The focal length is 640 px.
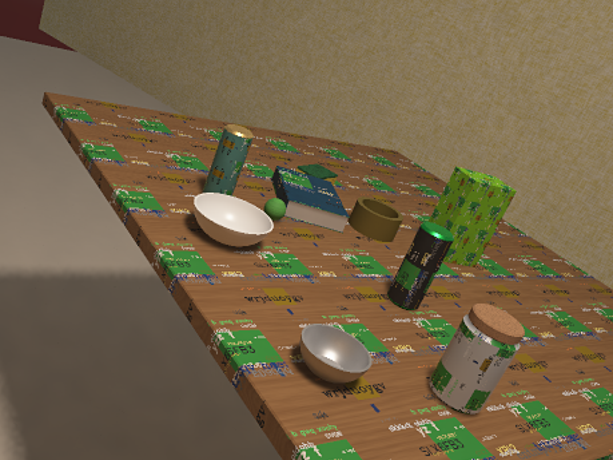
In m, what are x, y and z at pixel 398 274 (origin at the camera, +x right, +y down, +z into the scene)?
(0.142, 0.069, 1.013)

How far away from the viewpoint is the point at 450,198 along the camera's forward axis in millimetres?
1255

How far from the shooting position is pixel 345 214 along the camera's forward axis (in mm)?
1205

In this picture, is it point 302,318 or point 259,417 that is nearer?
point 259,417

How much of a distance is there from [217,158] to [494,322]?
53.6cm

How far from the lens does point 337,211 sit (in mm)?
1202

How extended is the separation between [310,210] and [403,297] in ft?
0.870

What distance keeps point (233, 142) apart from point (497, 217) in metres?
0.544

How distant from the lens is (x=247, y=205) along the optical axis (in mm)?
1048

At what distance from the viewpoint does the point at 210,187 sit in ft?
3.612

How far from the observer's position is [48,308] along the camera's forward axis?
1.994m

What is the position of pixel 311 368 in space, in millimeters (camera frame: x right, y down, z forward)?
(5, 159, 745)

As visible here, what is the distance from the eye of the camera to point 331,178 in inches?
55.89

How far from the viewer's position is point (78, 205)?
2.687 m

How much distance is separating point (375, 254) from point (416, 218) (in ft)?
1.047

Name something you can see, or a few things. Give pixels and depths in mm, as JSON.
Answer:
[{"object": "can", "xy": [420, 265], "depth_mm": 985}, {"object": "bowl", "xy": [233, 218], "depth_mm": 1044}, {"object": "book", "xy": [309, 199], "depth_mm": 1204}]
